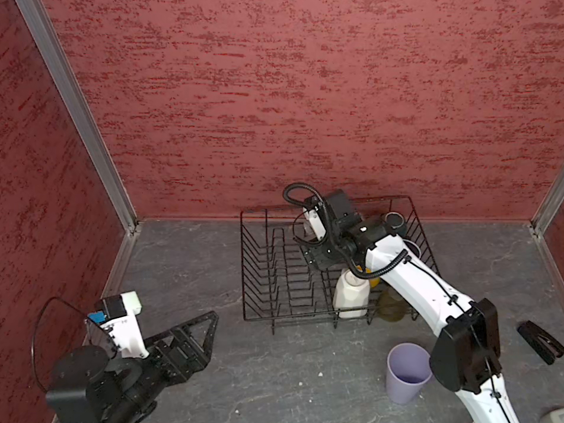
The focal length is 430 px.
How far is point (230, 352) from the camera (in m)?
0.97
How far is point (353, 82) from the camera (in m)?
0.94
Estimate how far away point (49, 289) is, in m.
0.90
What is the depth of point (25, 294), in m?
0.83
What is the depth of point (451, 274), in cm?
116.2
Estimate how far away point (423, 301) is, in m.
0.65
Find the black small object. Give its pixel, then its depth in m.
(549, 350), 0.966 m
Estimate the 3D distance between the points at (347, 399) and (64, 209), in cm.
75.0
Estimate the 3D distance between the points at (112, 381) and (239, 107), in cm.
70.7
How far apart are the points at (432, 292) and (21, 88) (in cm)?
83.4
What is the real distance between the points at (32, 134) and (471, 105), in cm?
93.8
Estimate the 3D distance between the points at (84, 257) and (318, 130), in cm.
64.5
